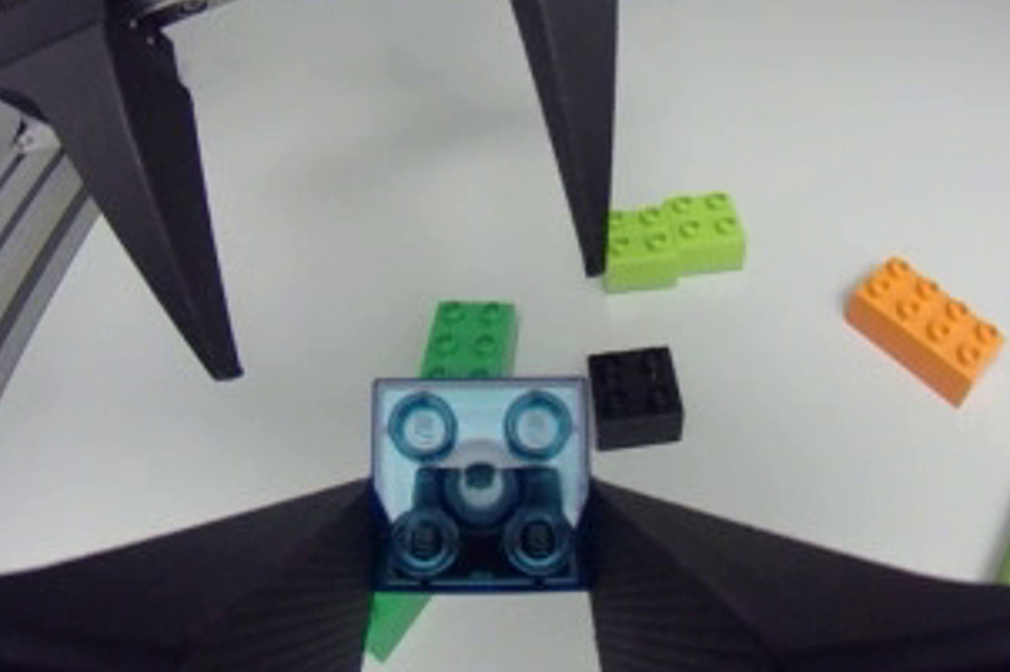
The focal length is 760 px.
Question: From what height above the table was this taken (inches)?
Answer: ~9.7 inches

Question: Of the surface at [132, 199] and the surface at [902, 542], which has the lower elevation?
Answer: the surface at [902, 542]

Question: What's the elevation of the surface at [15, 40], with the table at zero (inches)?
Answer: ~7.8 inches

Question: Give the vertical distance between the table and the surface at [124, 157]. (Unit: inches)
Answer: ~6.9 inches

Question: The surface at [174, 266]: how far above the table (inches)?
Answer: ~6.2 inches

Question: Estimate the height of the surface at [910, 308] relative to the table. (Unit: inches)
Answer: ~0.8 inches

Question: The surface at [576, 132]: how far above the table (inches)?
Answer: ~6.4 inches

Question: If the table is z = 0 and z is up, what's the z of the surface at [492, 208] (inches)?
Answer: ~0.0 inches

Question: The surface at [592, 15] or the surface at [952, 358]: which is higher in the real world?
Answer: the surface at [592, 15]

